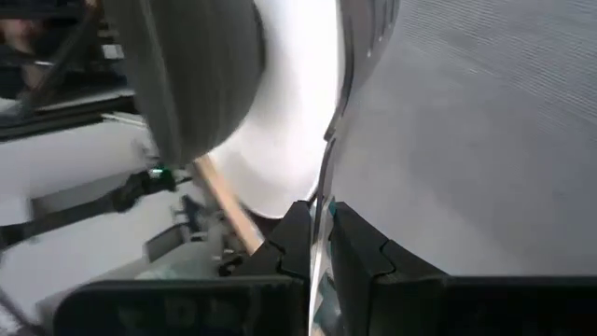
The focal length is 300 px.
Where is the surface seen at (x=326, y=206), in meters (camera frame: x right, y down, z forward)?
(0.010, 0.013, 0.101)

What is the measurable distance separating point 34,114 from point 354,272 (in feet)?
2.151

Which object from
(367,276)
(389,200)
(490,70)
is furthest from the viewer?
(389,200)

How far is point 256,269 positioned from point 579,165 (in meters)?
0.086

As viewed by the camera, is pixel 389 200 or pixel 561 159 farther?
pixel 389 200

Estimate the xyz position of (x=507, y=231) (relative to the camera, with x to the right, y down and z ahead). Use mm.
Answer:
(68, 21, 97)

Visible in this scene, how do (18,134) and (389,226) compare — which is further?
(18,134)

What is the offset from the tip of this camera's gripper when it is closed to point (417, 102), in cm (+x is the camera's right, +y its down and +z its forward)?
(3.3, -4.3, 0.2)

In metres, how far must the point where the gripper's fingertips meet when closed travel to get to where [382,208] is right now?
0.047

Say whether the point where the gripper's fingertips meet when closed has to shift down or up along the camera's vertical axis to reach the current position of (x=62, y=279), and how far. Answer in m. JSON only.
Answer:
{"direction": "down", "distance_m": 1.041}

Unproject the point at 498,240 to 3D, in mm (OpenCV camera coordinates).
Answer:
(67, 24, 100)

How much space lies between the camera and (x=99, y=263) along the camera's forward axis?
2.952 meters

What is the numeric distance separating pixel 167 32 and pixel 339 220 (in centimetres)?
10.6

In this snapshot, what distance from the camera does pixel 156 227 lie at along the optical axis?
313.7 cm

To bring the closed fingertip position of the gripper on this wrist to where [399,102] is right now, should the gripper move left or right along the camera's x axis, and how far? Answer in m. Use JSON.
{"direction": "right", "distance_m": 0.029}

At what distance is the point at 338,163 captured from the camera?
166 mm

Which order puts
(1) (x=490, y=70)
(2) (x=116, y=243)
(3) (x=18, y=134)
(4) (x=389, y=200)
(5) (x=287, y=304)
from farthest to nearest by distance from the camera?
(2) (x=116, y=243) → (3) (x=18, y=134) → (4) (x=389, y=200) → (1) (x=490, y=70) → (5) (x=287, y=304)

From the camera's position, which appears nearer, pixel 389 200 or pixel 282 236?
pixel 282 236

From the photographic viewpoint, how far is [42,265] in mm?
2771

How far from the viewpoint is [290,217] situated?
0.297 ft

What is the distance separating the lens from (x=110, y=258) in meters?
2.989

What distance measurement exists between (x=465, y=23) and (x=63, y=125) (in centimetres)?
66.8

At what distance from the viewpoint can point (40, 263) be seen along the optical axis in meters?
2.764

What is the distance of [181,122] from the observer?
0.148 m

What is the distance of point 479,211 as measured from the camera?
102mm

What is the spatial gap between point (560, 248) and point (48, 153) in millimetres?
3593

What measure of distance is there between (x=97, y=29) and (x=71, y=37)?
0.134 feet
